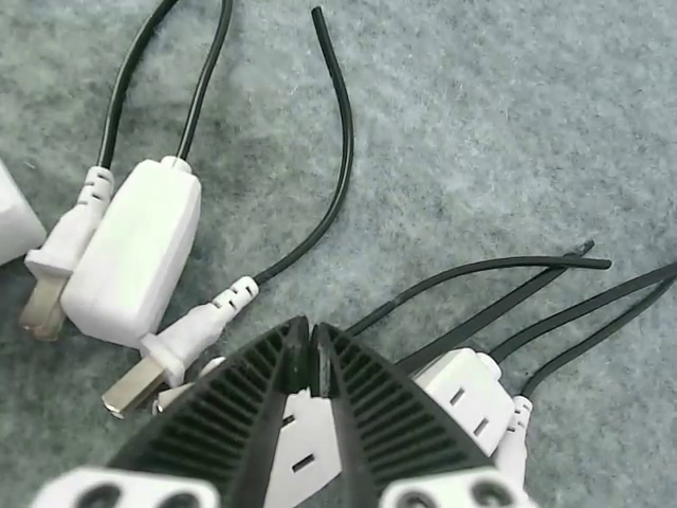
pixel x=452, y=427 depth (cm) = 8.9
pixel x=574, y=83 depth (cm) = 23.6
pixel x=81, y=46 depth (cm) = 16.9
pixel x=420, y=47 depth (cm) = 21.4
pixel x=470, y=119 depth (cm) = 21.0
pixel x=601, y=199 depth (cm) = 21.8
